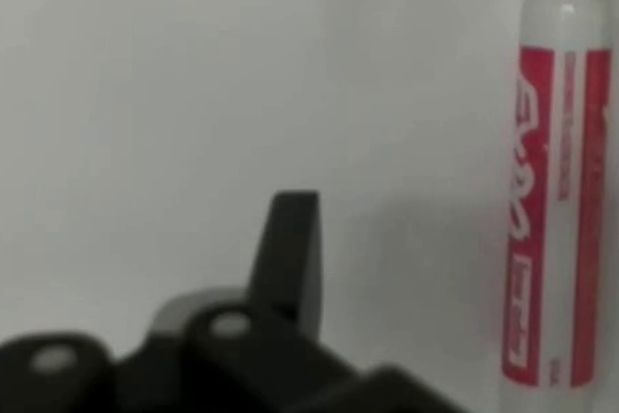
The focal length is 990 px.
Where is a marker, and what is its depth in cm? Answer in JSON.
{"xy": [544, 347], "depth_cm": 18.9}
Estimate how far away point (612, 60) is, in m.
0.197
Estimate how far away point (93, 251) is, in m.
0.195
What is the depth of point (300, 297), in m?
0.127
